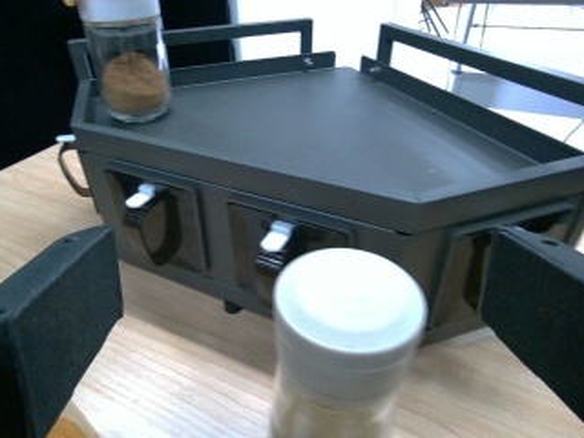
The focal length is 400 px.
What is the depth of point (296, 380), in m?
0.124
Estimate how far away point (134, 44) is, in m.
0.261
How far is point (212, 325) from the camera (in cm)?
26.0
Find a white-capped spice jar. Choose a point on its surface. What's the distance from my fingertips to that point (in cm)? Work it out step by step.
Where the fingertips would meet: at (295, 242), depth ≈ 11.2 cm
White-capped spice jar: at (347, 344), depth ≈ 11.0 cm
Forward = object depth - fingertip depth = 11.0 - 11.2 = -0.2 cm
Right of the fingertips ≈ 1.4 cm
Down from the fingertips ≈ 2.8 cm
Total distance = √(forward² + right² + down²) = √((-0.2)² + 1.4² + 2.8²) = 3.1 cm
